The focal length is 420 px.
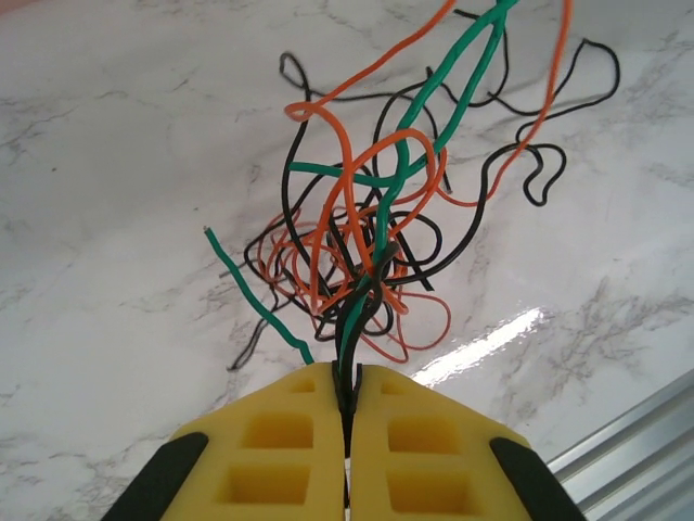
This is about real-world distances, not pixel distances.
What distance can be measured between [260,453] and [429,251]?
244 millimetres

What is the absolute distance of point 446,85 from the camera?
0.961 ft

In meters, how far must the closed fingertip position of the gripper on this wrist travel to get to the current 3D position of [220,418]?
0.034

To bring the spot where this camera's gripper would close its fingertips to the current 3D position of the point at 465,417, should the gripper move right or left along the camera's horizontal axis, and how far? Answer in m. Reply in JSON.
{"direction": "right", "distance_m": 0.019}

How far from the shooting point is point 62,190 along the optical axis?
0.254 m

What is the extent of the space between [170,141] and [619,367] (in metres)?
0.355

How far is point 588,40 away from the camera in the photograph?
1.021 ft

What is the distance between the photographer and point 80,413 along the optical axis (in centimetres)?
25.5

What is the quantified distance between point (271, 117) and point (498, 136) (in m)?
0.159

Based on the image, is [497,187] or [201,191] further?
[497,187]

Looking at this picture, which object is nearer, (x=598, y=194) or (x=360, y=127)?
(x=360, y=127)

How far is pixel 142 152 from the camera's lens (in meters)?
0.261

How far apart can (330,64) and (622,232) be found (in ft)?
0.812

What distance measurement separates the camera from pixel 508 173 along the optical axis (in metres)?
0.300

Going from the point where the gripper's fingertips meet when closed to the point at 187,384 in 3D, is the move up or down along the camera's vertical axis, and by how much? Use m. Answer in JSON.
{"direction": "down", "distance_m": 0.049}

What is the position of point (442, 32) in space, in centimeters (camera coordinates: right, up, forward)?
(6.8, 15.9, 29.3)

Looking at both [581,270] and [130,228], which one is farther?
[581,270]

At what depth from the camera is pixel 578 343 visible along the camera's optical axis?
1.014ft

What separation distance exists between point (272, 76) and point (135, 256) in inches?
5.68

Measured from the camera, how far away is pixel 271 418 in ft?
0.234

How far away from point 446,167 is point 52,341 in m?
0.274

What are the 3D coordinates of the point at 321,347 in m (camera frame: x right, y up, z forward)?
(-0.016, -0.058, 0.279)

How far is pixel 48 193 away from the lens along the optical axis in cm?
25.3

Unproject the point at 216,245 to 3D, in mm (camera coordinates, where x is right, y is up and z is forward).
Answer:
(-82, 9, 268)

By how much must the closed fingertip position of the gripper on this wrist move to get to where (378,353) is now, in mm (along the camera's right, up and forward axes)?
(22, -33, 190)
